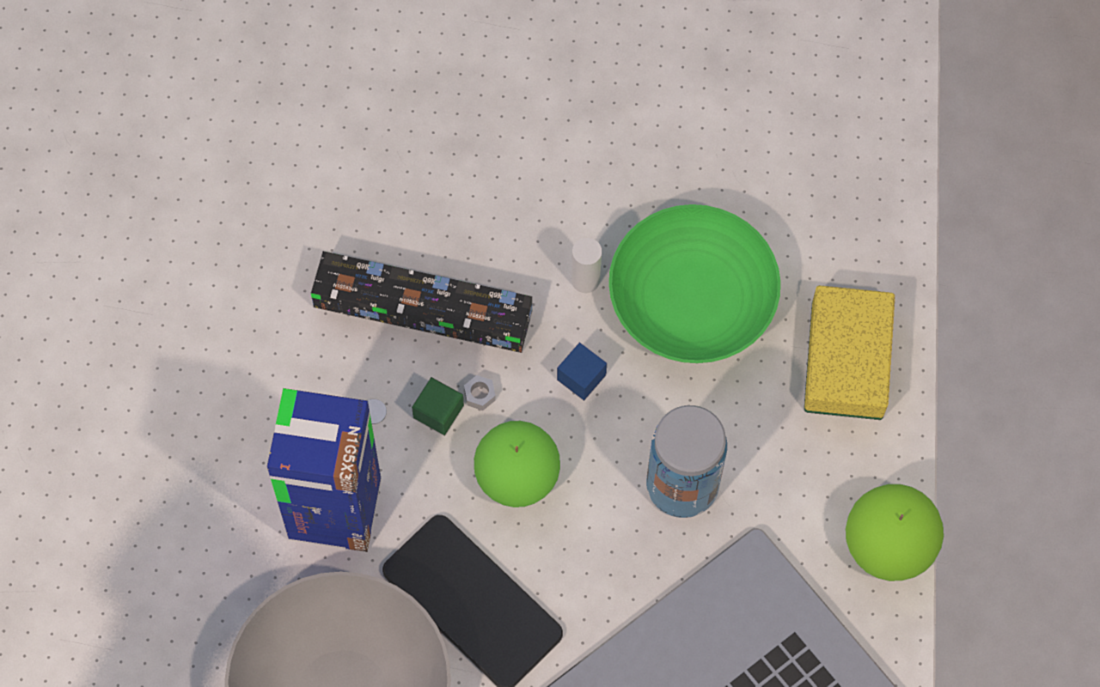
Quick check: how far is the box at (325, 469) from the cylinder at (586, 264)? About 0.35 metres
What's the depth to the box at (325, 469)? About 2.09 metres
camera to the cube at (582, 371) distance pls About 2.30 metres
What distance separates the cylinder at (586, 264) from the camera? About 2.30 metres
